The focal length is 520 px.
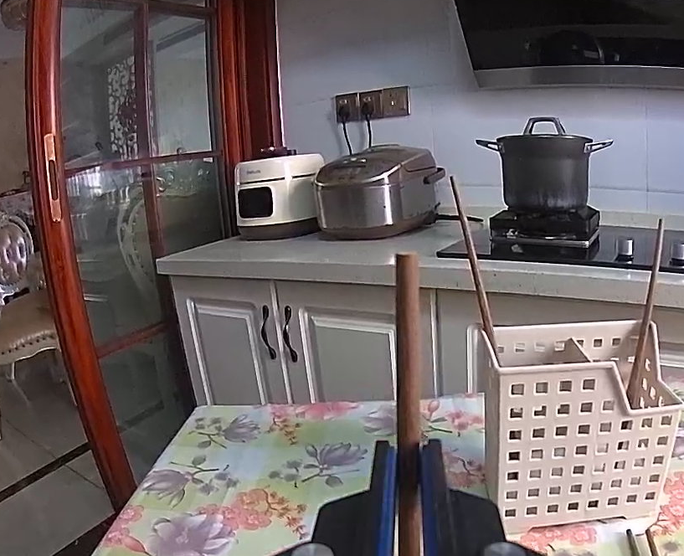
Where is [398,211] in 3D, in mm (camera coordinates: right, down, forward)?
(134, -161, 1232)

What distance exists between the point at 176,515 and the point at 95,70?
130.0 centimetres

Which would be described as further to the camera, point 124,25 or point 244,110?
point 244,110

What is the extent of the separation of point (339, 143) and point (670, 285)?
46.63 inches

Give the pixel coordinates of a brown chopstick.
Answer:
(408, 349)

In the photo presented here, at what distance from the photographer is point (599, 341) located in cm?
38.7

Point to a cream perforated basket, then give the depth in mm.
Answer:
(579, 442), 327 mm

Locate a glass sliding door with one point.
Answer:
(94, 198)

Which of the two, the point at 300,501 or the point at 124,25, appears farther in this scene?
the point at 124,25

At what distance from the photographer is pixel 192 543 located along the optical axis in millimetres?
387

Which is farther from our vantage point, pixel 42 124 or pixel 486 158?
pixel 486 158

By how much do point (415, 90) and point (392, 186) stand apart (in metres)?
0.437

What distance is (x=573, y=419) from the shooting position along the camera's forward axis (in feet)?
1.061

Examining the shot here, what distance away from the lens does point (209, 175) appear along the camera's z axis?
5.642 feet

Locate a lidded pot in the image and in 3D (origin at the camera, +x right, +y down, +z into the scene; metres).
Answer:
(543, 165), at (0.398, -0.234, 0.967)

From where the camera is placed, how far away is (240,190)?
1.412m

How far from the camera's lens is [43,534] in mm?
1411

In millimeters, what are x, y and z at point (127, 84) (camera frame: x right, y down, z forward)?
(-651, -585, 1382)

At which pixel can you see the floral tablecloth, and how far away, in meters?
(244,484), 0.470 meters

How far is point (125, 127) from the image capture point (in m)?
1.395

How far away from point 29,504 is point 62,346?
2.848 feet

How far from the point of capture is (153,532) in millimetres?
402
